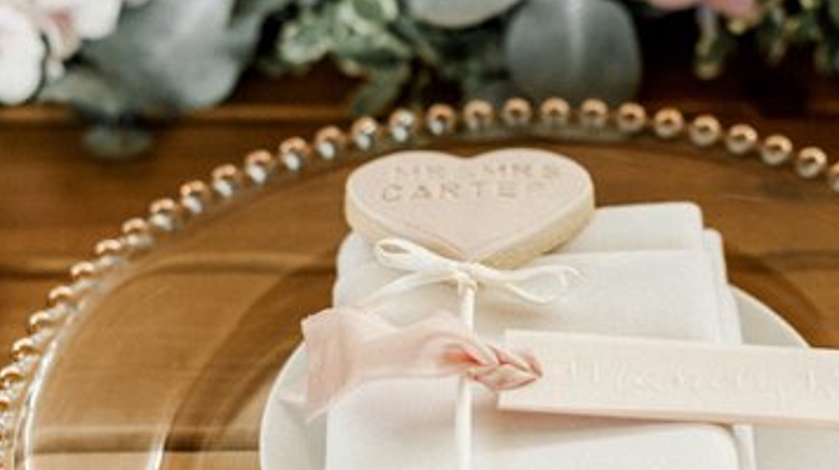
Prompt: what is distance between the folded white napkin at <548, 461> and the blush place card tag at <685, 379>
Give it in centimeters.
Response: 4.8 centimetres

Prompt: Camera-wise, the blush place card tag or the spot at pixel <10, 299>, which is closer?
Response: the blush place card tag

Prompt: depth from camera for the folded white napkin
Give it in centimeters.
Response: 79.5 centimetres

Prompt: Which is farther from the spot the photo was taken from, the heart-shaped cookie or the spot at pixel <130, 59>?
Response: the spot at pixel <130, 59>

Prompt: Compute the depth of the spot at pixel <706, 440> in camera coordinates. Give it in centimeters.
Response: 79.0 centimetres

